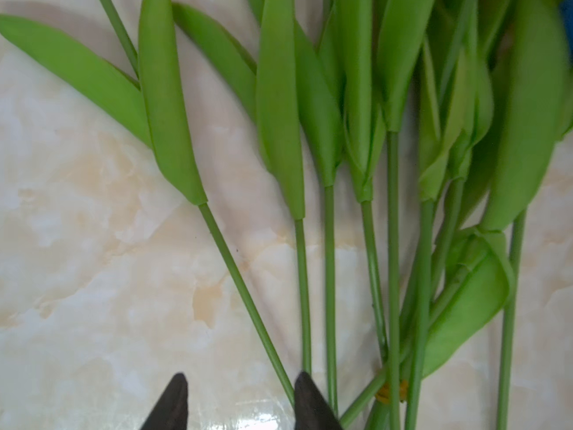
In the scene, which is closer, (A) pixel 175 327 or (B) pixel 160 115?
(B) pixel 160 115

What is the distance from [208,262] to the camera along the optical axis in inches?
5.83

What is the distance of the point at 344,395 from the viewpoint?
17.0cm

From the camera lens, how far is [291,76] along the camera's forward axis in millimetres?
132

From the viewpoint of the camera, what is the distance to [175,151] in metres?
0.127

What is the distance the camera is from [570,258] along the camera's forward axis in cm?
21.2

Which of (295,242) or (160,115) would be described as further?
(295,242)

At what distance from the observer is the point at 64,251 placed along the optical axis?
5.03 inches

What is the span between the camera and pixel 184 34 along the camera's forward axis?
0.470 feet

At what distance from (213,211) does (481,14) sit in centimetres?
15.5

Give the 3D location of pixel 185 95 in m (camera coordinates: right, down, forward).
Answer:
(-0.052, -0.057, 0.144)

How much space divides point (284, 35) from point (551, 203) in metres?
0.190

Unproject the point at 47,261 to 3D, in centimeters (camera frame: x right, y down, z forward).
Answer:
(-11.6, 2.1, 12.6)

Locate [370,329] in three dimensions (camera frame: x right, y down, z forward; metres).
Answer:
(0.045, 0.061, 0.174)

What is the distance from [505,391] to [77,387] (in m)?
0.239

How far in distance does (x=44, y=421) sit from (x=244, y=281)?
4.64 inches

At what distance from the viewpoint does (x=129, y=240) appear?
13.6cm

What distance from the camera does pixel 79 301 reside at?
13.0cm

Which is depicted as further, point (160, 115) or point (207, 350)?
point (207, 350)

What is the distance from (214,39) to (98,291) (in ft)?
0.419

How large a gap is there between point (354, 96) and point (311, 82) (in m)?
0.022
